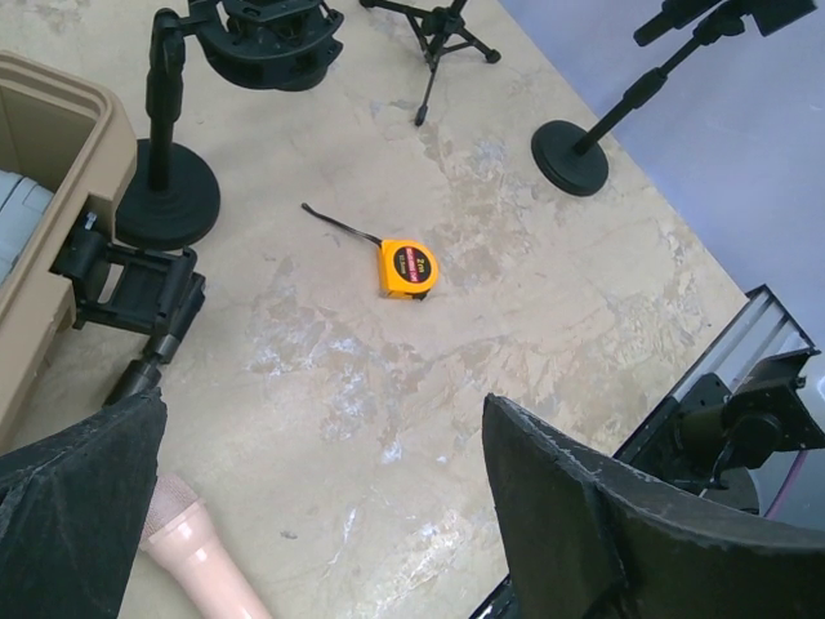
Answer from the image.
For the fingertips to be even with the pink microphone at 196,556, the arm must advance 41mm.
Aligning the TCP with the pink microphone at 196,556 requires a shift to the left.
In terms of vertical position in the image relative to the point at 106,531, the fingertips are further up.
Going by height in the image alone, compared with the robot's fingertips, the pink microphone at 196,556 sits lower.
